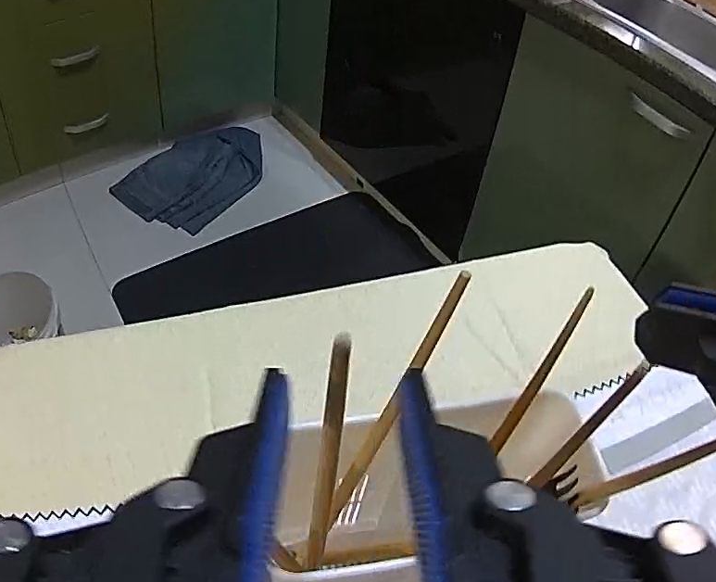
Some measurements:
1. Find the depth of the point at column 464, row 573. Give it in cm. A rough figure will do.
Its depth is about 7 cm.
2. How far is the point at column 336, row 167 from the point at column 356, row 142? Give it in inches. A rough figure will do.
It's about 7 in.
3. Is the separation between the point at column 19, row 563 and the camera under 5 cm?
no
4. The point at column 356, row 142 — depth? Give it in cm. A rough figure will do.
156 cm from the camera.
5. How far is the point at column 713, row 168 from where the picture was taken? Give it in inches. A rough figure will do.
Roughly 29 in from the viewpoint.
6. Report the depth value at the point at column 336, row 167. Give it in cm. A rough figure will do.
It's roughly 171 cm from the lens.
